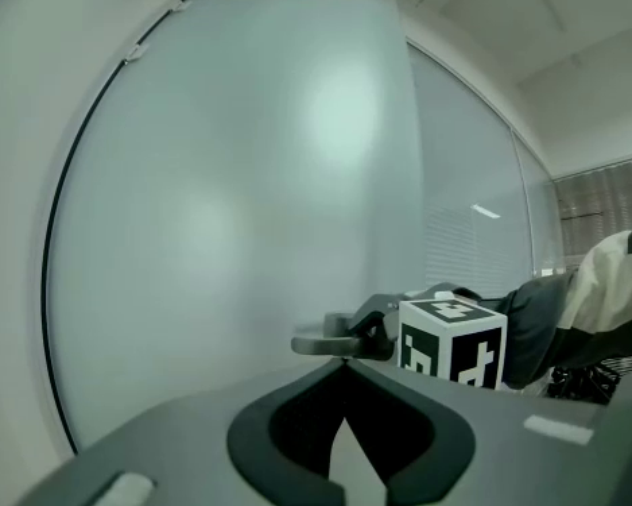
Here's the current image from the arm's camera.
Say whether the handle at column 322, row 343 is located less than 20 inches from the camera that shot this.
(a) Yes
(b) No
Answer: a
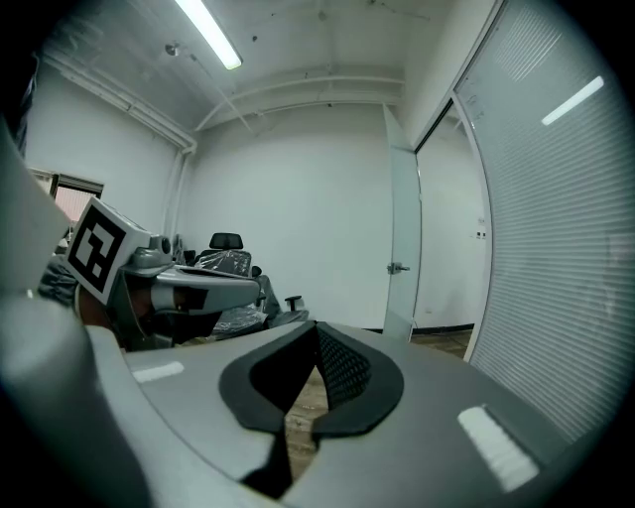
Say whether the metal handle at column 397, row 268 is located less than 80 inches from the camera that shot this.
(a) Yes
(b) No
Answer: a
